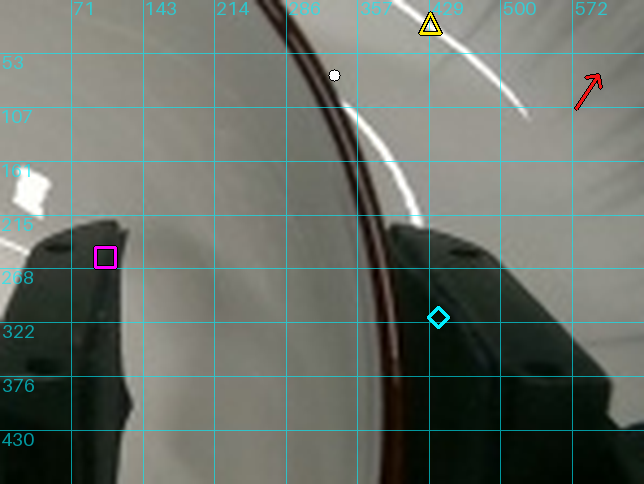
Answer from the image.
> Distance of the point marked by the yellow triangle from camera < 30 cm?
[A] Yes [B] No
[A]
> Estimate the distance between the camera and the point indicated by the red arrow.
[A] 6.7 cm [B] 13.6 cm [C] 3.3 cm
[B]
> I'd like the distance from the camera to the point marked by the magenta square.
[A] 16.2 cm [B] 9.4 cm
[B]
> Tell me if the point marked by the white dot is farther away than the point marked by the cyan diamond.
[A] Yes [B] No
[A]
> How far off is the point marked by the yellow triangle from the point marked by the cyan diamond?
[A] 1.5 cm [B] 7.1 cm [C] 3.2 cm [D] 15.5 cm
[B]
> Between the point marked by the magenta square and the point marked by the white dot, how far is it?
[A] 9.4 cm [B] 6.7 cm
[B]
